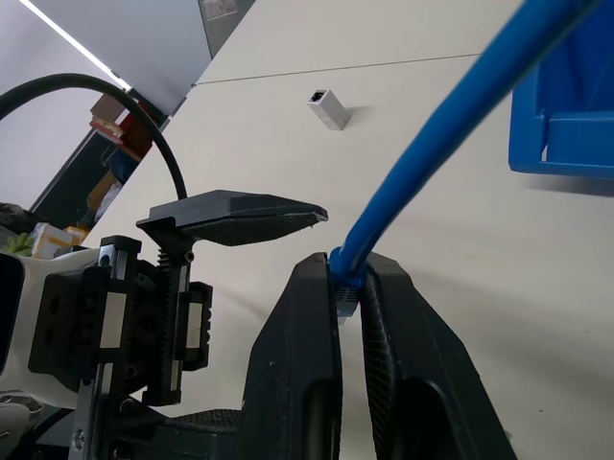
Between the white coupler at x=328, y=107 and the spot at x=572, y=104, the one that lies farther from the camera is the white coupler at x=328, y=107.
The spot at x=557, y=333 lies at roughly 17.0 cm from the camera.
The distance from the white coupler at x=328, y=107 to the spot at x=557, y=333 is 22.8 cm.
